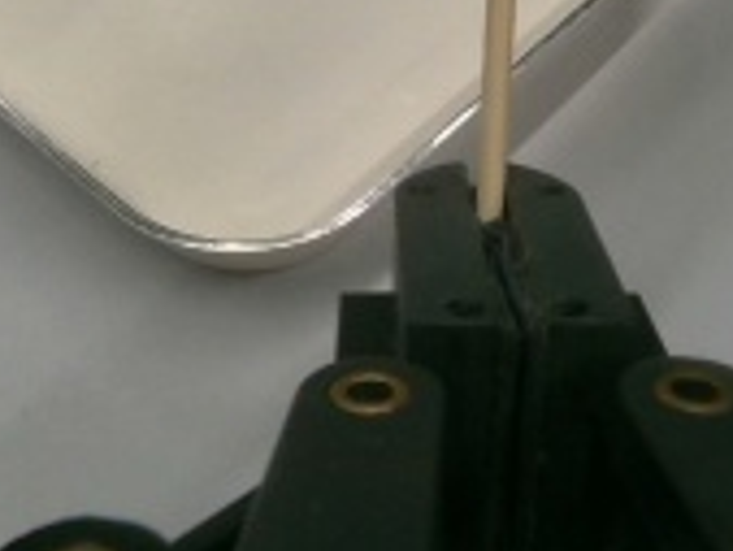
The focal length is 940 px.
Estimate the distance between the camera and point (253, 288). 17.3 centimeters
Depth estimate for point (32, 67), please. 19.5 centimeters
Camera-to-point (553, 258) range? 8.8 centimeters
